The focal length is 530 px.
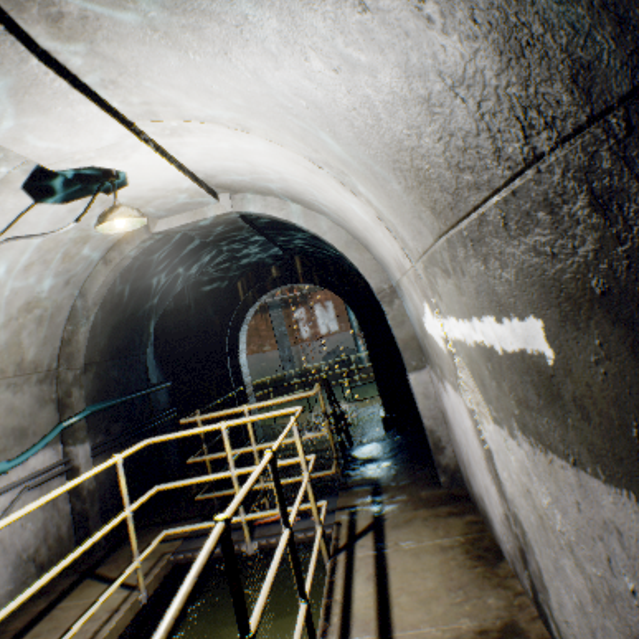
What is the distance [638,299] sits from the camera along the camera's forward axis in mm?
1197

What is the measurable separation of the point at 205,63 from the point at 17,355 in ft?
14.8

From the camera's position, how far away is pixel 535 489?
2.55 m

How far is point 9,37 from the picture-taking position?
2332 mm

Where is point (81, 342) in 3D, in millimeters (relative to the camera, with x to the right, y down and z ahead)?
(-3110, 278, 6627)

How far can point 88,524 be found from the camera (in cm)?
650

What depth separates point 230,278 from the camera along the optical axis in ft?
41.1

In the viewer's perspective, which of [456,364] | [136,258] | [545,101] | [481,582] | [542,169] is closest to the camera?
[545,101]

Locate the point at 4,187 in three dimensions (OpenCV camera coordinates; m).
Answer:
(-2.66, -1.11, 4.05)

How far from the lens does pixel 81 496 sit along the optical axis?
651 centimetres

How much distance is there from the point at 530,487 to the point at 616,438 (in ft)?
3.87

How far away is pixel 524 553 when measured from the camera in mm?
3458

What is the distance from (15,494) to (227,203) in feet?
13.0

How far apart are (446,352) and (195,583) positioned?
252 cm

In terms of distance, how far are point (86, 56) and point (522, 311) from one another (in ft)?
8.80

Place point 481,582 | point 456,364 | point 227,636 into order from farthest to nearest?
point 227,636 > point 481,582 > point 456,364

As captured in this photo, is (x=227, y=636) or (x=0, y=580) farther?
(x=227, y=636)

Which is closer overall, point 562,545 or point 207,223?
point 562,545

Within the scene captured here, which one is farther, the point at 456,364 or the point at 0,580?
the point at 0,580

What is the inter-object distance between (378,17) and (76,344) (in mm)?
6171

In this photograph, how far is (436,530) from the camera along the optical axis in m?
5.16

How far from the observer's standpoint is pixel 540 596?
3341 mm

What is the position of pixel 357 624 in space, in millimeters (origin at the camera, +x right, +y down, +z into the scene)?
(215, 2017, 3914)
